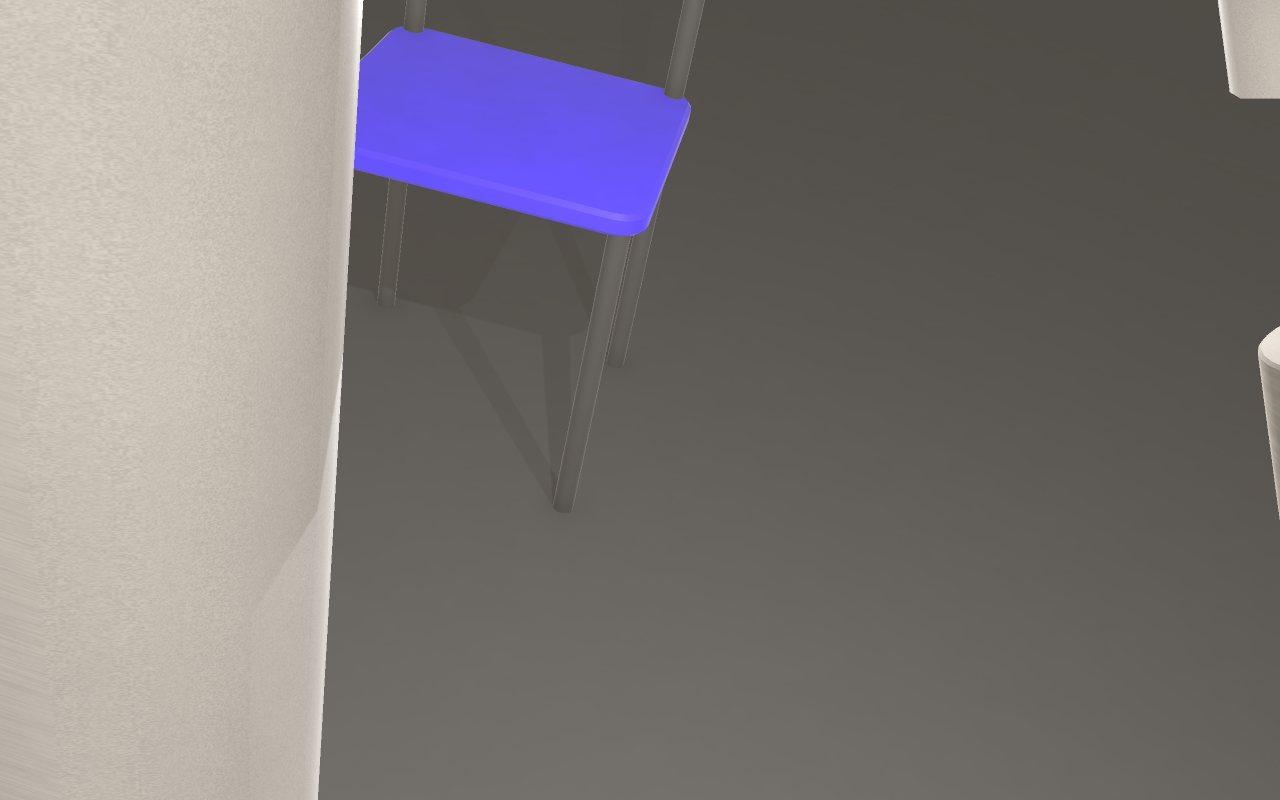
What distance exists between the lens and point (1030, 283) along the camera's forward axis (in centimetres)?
271.1

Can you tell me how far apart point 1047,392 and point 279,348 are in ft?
7.562

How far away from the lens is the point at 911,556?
6.379 feet

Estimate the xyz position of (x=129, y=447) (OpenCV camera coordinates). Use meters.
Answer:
(-0.073, 0.007, 0.198)

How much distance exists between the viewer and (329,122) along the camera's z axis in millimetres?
194

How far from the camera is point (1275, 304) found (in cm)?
284.8

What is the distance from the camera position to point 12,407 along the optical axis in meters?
0.191

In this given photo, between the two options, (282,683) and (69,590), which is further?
(282,683)

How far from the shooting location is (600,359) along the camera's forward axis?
68.31 inches

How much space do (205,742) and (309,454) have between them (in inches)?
2.27

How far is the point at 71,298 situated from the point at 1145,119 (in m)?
3.777

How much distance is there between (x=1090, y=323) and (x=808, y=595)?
108.7cm

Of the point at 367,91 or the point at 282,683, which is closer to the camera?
the point at 282,683

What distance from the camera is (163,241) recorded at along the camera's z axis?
7.14 inches

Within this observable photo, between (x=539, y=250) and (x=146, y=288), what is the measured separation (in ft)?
7.477

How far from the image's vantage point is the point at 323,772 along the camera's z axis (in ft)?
4.786

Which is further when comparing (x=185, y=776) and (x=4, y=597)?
(x=185, y=776)

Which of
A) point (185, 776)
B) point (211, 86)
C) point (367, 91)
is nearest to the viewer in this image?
point (211, 86)

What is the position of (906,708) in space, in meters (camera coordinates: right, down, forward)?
(0.328, 0.380, 1.700)

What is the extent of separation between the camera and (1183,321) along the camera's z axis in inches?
106.45

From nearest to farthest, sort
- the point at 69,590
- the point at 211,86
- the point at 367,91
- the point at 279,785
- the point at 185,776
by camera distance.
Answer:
the point at 211,86 < the point at 69,590 < the point at 185,776 < the point at 279,785 < the point at 367,91

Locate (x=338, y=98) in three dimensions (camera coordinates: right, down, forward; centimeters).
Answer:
(-4.2, -4.2, 19.5)

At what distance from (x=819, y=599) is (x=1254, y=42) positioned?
4.962 feet
